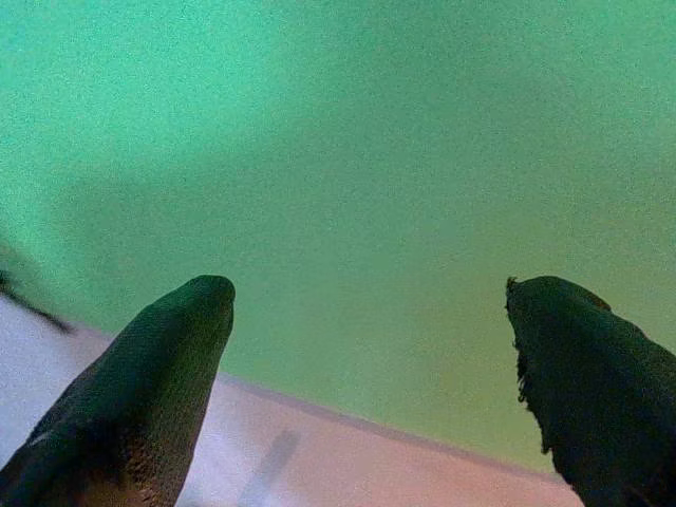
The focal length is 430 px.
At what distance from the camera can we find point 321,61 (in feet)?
0.444

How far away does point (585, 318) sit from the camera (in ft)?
0.250

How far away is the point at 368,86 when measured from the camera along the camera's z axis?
13.5 centimetres

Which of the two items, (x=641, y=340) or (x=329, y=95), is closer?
(x=641, y=340)

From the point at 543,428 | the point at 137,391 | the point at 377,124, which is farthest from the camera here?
the point at 377,124

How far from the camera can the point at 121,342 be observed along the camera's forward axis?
2.75 inches

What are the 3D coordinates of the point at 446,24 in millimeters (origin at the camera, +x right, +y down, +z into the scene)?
(30, -62, 117)

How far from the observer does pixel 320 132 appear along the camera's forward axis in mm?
149

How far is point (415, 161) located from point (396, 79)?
0.027 metres

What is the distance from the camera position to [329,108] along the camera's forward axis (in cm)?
14.3

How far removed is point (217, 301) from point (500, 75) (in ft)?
0.319

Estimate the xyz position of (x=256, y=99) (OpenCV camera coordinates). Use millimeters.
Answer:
(-29, -52, 150)

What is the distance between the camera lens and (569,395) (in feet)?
0.251

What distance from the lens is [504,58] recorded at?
117 mm

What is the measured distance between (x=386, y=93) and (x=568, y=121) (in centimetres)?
5.3

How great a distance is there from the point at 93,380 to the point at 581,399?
0.079 metres

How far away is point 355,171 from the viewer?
152 mm

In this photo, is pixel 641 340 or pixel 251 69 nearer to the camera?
pixel 641 340

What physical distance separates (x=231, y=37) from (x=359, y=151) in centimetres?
5.6

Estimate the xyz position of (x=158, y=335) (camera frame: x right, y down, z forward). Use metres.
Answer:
(-0.030, 0.014, 0.071)

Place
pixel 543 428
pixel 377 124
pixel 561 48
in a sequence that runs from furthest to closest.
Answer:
1. pixel 377 124
2. pixel 561 48
3. pixel 543 428

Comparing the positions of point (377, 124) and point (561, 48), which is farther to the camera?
point (377, 124)
